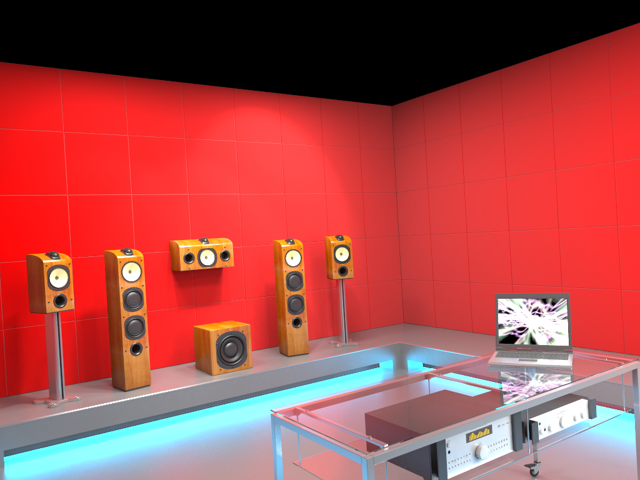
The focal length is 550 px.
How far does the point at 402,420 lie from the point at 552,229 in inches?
138

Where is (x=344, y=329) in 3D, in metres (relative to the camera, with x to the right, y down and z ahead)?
(0.23, 0.85, 5.27)

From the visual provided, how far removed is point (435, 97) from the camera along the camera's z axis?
5.80 meters

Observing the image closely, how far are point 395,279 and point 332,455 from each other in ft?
14.2

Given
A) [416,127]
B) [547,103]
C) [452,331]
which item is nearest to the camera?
[547,103]

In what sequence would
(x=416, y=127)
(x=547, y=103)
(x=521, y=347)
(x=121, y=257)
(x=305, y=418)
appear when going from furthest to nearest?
1. (x=416, y=127)
2. (x=547, y=103)
3. (x=121, y=257)
4. (x=521, y=347)
5. (x=305, y=418)

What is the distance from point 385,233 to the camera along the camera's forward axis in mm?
6261

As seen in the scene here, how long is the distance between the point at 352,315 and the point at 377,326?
0.38 m

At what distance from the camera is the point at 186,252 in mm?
4693

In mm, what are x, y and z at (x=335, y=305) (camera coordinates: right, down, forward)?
(168, 696, 5847)

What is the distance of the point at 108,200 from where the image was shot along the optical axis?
4.57 m

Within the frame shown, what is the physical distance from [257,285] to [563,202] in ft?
9.31

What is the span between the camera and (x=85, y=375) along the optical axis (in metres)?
4.43

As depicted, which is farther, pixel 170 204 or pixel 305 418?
pixel 170 204

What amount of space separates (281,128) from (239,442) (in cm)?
310

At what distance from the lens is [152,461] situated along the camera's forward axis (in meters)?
3.37

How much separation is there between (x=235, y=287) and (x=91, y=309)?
4.22 ft

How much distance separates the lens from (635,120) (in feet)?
13.7

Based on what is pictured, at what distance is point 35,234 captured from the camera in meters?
4.26

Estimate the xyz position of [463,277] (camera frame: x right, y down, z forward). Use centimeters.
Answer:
(145, 38, 562)

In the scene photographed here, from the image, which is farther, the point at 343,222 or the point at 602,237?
the point at 343,222

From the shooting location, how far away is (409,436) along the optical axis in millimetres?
1669

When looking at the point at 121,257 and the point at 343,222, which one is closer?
the point at 121,257
